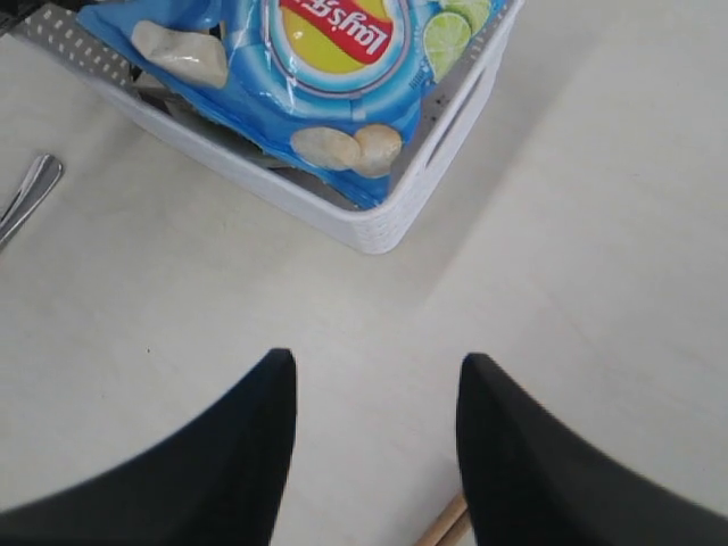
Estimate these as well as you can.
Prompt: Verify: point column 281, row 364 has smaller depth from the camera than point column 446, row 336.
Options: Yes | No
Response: Yes

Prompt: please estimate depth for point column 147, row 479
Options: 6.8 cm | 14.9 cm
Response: 6.8 cm

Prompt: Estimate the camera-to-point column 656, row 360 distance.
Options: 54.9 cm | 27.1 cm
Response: 27.1 cm

